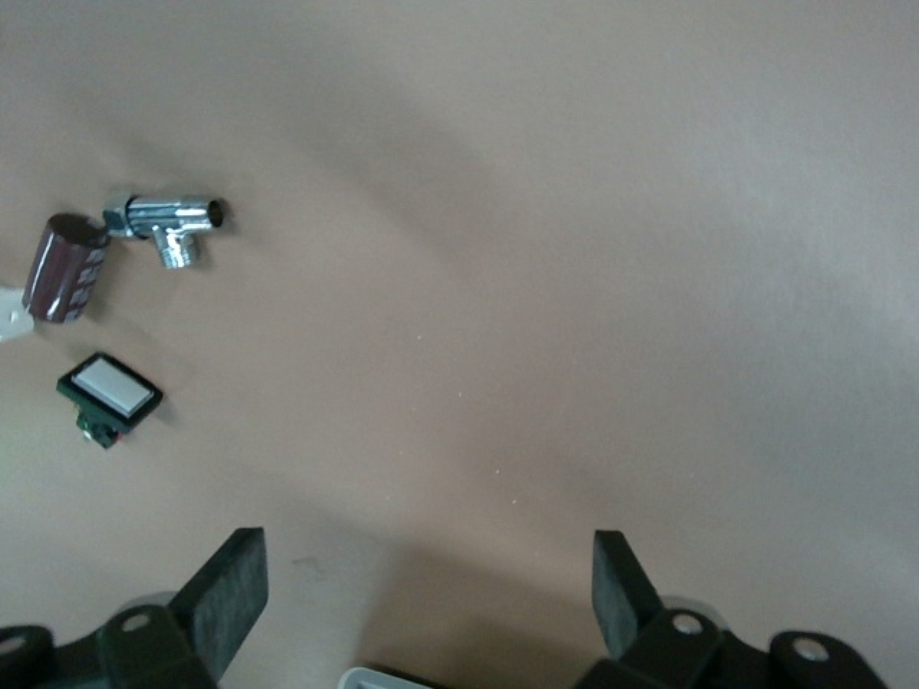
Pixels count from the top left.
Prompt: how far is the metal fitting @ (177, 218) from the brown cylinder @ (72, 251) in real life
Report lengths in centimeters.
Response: around 6.6 centimeters

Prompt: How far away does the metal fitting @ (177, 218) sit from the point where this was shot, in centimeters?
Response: around 28.8 centimeters

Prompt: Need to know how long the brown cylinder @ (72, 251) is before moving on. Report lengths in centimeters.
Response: around 6.5 centimeters

